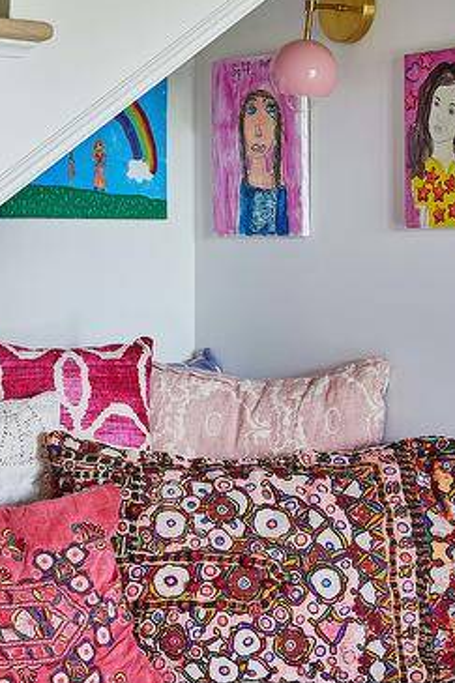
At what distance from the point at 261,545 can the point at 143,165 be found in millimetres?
1049

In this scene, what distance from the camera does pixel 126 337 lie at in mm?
3291

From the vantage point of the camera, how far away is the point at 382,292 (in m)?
2.91

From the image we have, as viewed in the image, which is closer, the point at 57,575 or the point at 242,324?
the point at 57,575

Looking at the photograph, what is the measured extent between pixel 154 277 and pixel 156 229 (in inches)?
4.3

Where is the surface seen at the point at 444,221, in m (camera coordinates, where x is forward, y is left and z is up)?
(2.75, -0.40, 0.22)

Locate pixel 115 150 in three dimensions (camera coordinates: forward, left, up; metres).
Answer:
(3.21, 0.24, 0.41)

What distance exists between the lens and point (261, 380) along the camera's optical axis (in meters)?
3.11

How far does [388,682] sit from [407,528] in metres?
0.26

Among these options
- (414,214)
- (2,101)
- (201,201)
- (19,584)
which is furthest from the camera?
(201,201)

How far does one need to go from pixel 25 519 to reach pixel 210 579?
0.33m

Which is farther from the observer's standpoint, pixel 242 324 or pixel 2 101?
pixel 242 324

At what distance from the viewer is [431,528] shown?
2624 mm

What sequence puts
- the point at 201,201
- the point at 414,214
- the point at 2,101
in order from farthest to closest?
the point at 201,201
the point at 414,214
the point at 2,101

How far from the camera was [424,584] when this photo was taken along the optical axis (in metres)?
2.61

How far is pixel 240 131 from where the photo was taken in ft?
10.5

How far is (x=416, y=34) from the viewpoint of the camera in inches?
110

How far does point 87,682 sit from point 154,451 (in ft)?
1.63

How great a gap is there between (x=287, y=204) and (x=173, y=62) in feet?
3.98

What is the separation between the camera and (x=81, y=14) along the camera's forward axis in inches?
70.2

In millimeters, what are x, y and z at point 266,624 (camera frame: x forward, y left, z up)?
(2546, -65, -469)

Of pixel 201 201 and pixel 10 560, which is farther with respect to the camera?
pixel 201 201

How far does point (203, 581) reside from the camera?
8.29 feet
